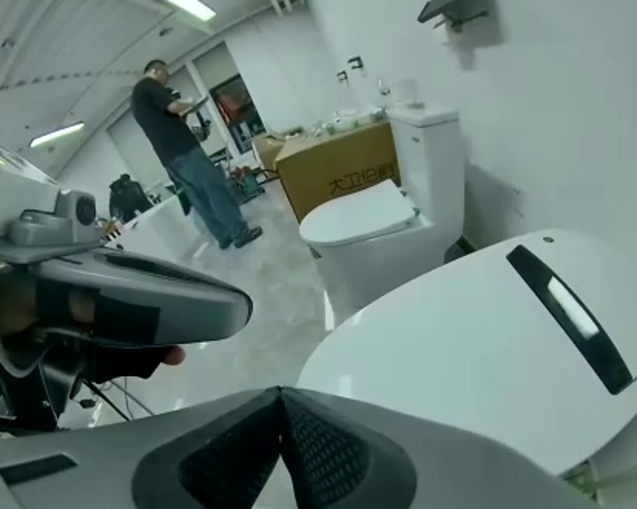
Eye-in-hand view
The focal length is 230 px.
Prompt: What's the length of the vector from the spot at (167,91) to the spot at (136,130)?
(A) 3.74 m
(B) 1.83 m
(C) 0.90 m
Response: (A)

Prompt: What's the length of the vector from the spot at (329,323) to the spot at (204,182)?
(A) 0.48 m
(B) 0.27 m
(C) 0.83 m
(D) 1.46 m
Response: (D)

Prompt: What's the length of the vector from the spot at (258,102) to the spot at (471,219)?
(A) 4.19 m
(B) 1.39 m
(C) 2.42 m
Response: (A)

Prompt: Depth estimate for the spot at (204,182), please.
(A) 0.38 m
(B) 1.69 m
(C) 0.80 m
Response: (B)

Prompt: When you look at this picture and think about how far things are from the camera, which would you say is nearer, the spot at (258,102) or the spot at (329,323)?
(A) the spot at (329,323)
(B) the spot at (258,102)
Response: (A)

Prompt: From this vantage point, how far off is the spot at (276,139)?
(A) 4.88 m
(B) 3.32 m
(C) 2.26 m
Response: (B)

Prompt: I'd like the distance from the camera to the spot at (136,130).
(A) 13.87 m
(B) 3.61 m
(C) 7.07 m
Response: (B)

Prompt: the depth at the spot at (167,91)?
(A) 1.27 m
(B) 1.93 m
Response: (A)

